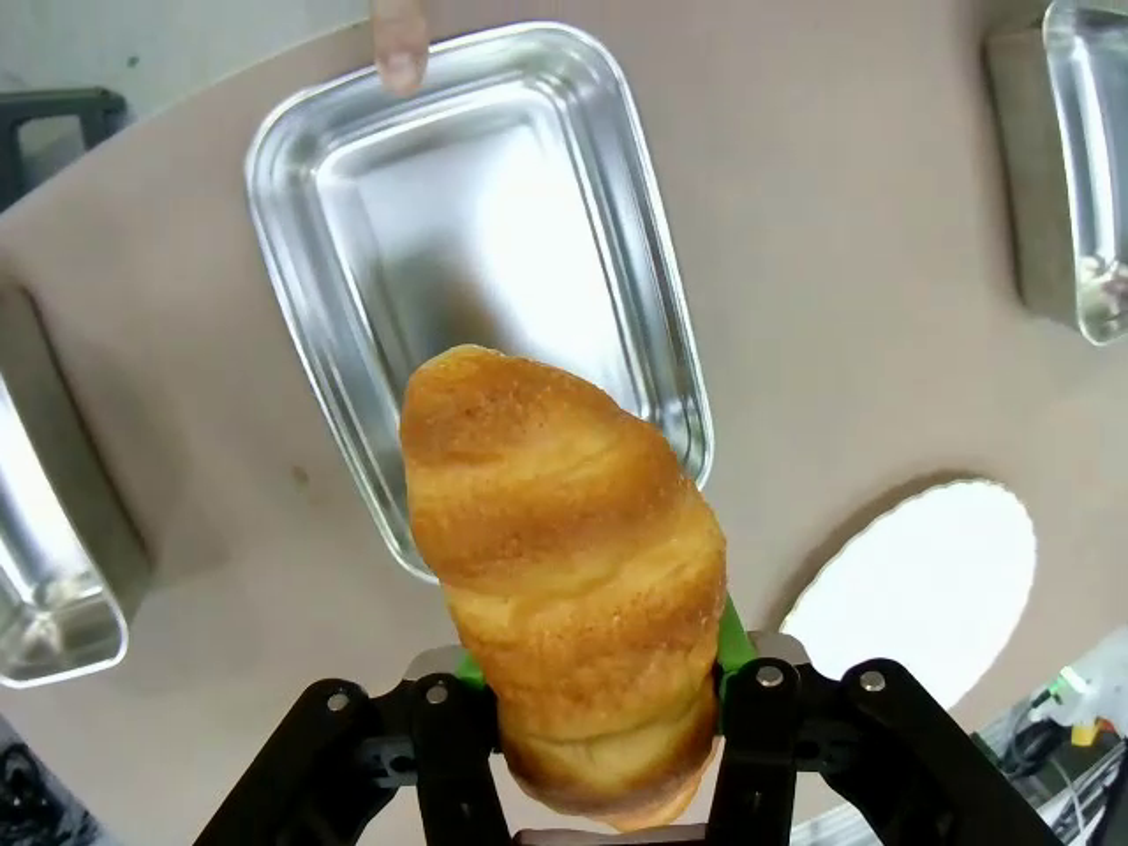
breadth of the croissant	50 millimeters
the container depth	245 millimeters
the croissant at (x=570, y=584) ↔ the container at (x=474, y=230) distance	182 millimeters
depth reading for the croissant	100 millimeters
